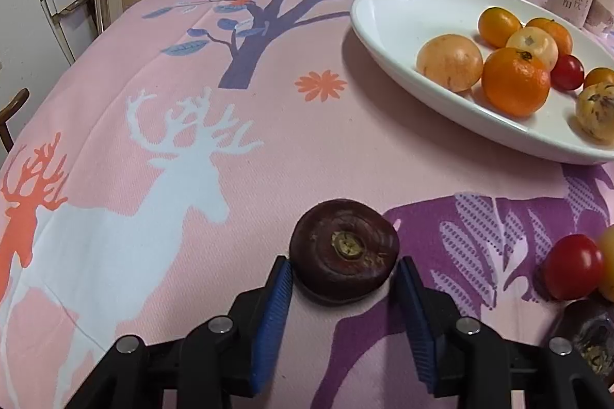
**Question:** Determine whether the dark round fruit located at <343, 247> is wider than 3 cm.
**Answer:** Yes

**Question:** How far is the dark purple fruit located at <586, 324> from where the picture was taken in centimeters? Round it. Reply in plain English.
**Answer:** Its depth is about 9 cm.

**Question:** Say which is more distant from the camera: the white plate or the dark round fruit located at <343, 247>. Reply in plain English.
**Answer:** The white plate lies farther out.

